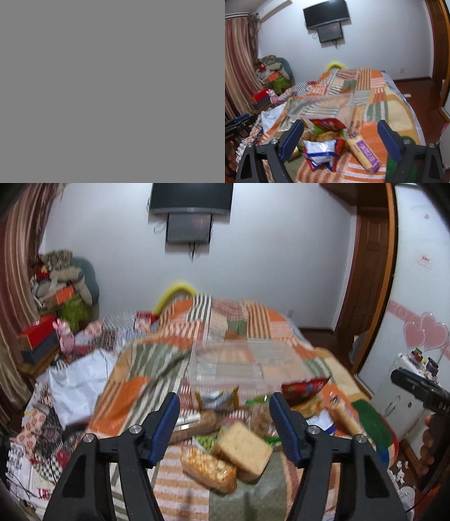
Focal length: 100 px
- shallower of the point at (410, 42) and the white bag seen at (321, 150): The white bag seen at (321, 150).
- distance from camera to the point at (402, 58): 1.47 m.
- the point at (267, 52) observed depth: 1.69 m.
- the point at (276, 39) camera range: 1.55 m.
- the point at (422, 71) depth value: 1.48 m.
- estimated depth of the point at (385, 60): 1.55 m.
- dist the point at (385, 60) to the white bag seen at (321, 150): 1.76 m.
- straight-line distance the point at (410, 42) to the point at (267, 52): 2.96 m.
